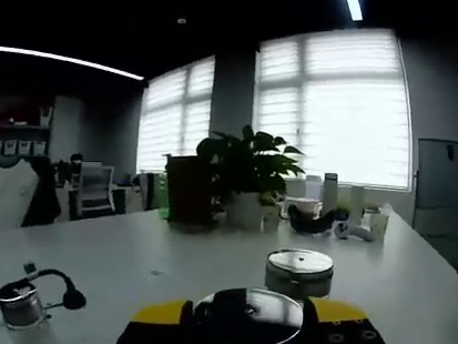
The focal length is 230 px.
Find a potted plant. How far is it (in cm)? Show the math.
Location: (251, 164)
Endpoints: (205, 139), (276, 195)
Size in pixels = √((276 - 205)² + (195 - 139)²) = 90 px
Actual size ≈ 32.7 cm
Depth = focal length × actual size / size in pixels = 230 × 32.7 / 90 = 83.6 cm
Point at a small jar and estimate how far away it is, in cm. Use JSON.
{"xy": [246, 329], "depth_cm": 9.2}
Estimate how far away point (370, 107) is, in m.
2.017
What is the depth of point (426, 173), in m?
1.554
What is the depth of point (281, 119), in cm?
251.7
